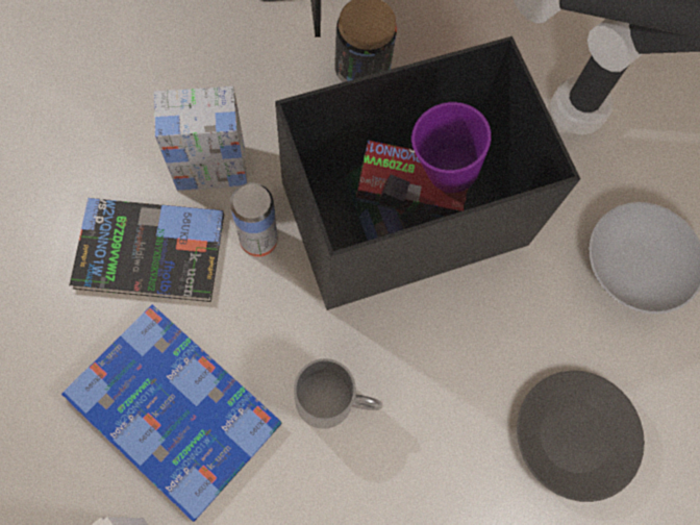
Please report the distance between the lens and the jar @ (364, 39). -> The jar @ (364, 39) sits about 1028 millimetres away.
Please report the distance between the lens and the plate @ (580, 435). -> The plate @ (580, 435) sits about 982 millimetres away.
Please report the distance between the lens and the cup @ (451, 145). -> The cup @ (451, 145) sits about 927 millimetres away.
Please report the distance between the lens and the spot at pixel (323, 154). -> The spot at pixel (323, 154) sits about 1035 millimetres away.
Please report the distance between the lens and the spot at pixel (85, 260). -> The spot at pixel (85, 260) sits about 1013 millimetres away.
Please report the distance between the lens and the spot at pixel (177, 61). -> The spot at pixel (177, 61) sits about 1137 millimetres away.
